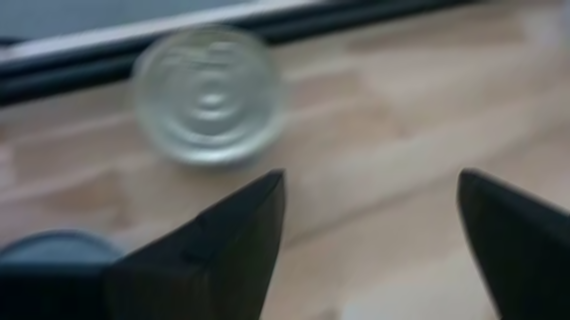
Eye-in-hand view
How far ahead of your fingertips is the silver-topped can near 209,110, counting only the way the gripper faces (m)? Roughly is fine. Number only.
0.11

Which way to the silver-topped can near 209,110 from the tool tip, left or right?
left

